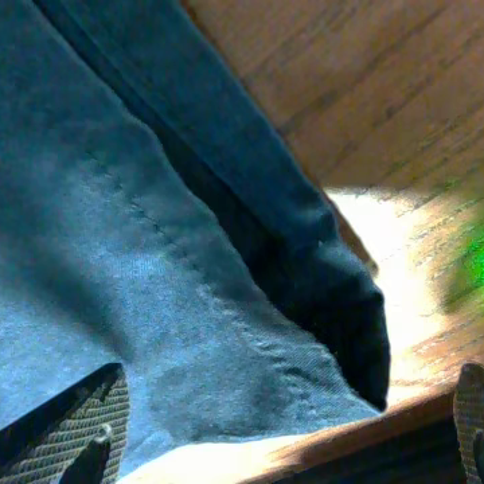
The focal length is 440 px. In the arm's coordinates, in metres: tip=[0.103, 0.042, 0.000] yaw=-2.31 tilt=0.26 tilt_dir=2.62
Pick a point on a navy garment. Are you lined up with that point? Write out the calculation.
Navy garment: pixel (101, 226)
Spot straight below the gripper: (289, 400)
Error right in the image ≈ -0.032 m
Error up in the image ≈ 0.041 m
Image right, in the arm's axes = (cos(yaw), sin(yaw)) = (cos(-2.31), sin(-2.31)) = (-0.674, -0.739)
Image up, in the arm's axes = (-sin(yaw), cos(yaw)) = (0.739, -0.674)
Move = error right × image right + error up × image up = -0.032 × (-0.674, -0.739) + 0.041 × (0.739, -0.674) = (0.052, -0.004) m
Goal = tip + move = (0.103, 0.042) + (0.052, -0.004) = (0.155, 0.038) m
Length of the move = √(0.052² + (-0.004)²) = 0.052 m
Lined up (within 0.02 m)? 0.052 ≥ 0.02, so no
